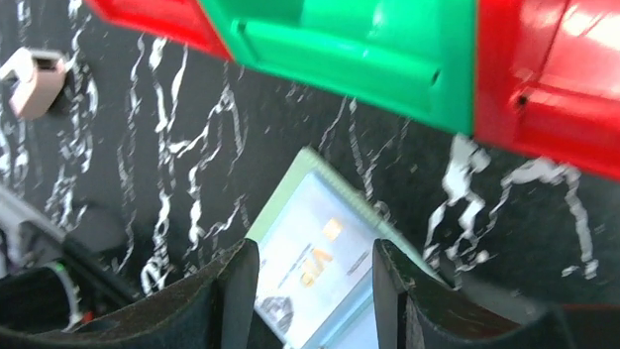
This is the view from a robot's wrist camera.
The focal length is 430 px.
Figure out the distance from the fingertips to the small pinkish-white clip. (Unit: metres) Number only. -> 0.317
